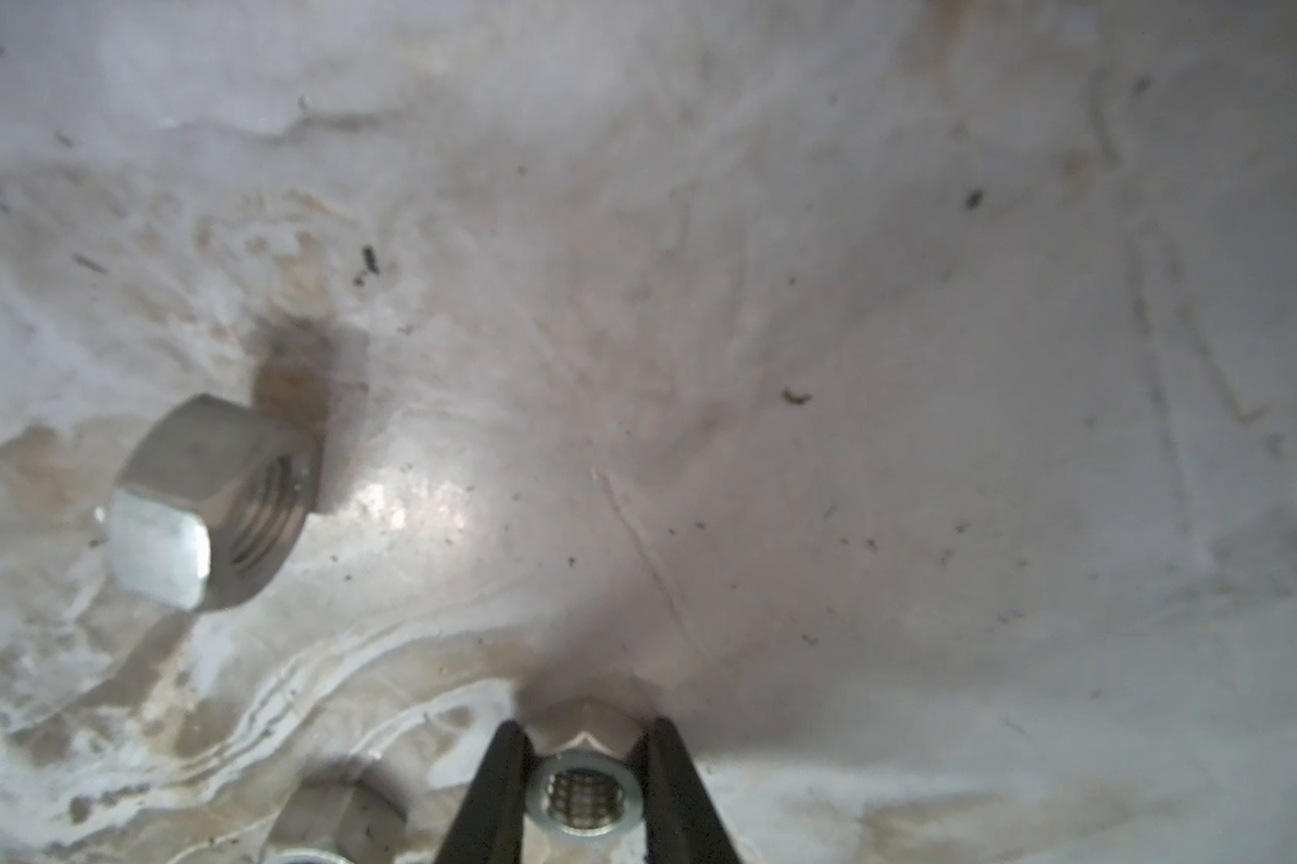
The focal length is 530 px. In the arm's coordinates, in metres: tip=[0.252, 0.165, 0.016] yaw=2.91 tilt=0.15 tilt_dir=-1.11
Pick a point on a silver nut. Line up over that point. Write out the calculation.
Silver nut: at (580, 783)
Spot straight below the gripper: (580, 750)
Offset right in the image ≈ 0.000 m
Offset up in the image ≈ -0.004 m
Image right, in the arm's axes = (cos(yaw), sin(yaw)) = (cos(2.91), sin(2.91)) = (-0.973, 0.230)
Image up, in the arm's axes = (-sin(yaw), cos(yaw)) = (-0.230, -0.973)
Move = offset right · image right + offset up · image up = 0.000 · (-0.973, 0.230) + (-0.004) · (-0.230, -0.973) = (0.001, 0.004) m
Target = tip + move = (0.252, 0.165) + (0.001, 0.004) = (0.253, 0.169) m
Distance to move = √(0.001² + 0.004²) = 0.004 m
Lined up before moving (within 0.02 m)? 0.004 < 0.02, so yes
